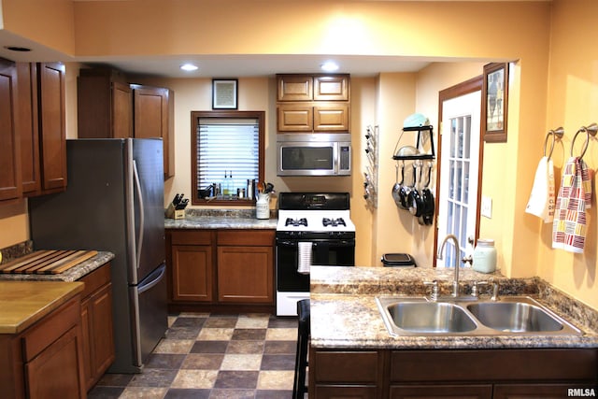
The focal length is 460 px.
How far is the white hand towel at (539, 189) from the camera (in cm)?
219.3
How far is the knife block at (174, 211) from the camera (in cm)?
457.8
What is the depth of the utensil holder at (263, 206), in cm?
459.0
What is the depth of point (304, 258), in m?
4.082
